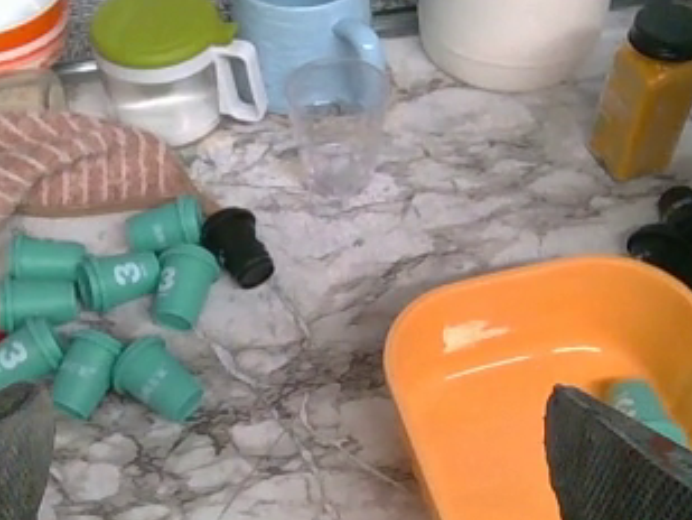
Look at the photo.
distance from the surface at <7, 81> to the surface at <175, 323>? In cm, please.
20.8 cm

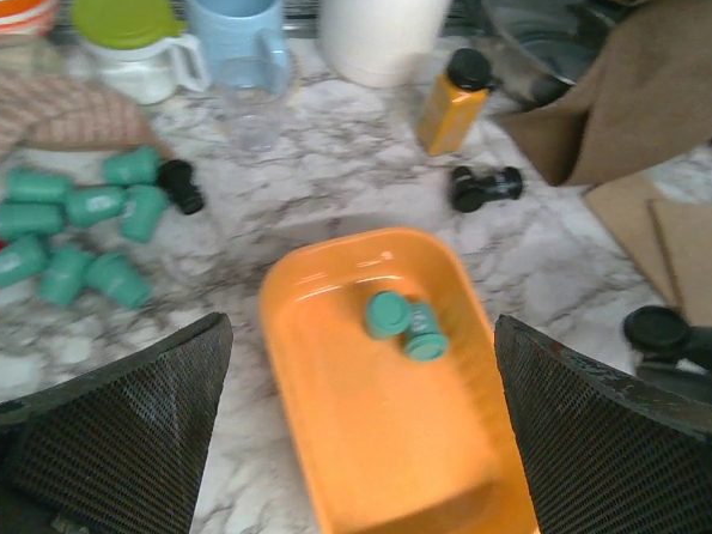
distance from the surface at <338, 101> to the surface at <12, 267>? In cm, please.
34.4 cm

